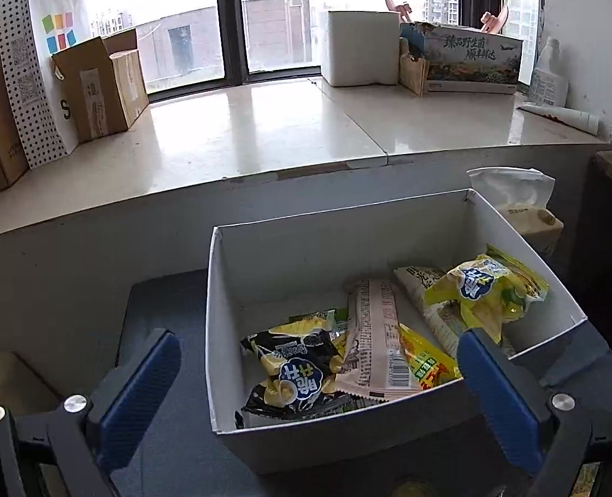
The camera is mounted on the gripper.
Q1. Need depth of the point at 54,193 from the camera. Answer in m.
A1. 0.413 metres

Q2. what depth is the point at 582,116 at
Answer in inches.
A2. 19.0 inches

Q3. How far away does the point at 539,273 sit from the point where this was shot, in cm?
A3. 25.3 centimetres

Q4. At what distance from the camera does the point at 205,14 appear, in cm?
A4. 68.8 centimetres

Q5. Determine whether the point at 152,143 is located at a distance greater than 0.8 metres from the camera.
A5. No

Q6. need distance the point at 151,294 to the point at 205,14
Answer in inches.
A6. 28.2 inches

